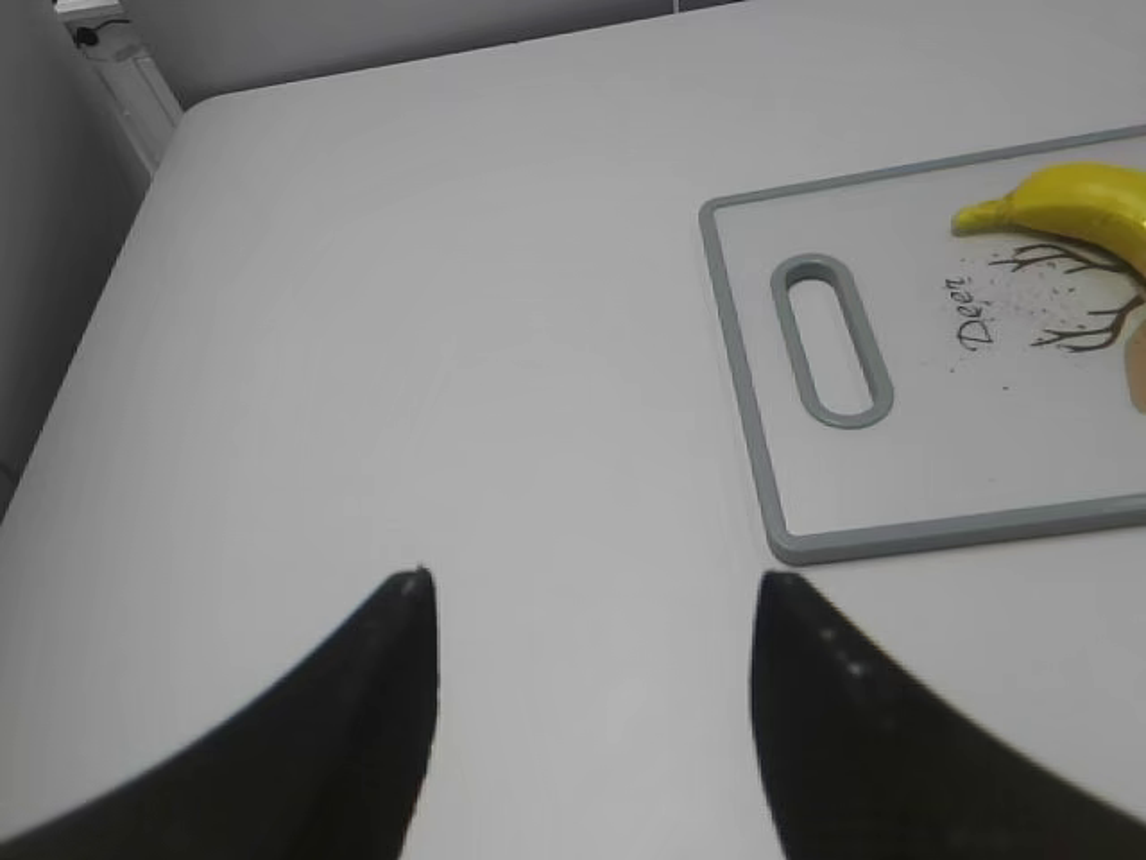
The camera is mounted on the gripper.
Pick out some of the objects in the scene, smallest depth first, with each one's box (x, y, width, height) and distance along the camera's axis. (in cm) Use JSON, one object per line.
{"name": "white cutting board", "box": [702, 129, 444, 434], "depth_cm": 37.5}
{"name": "yellow banana", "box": [953, 163, 193, 115], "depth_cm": 41.2}

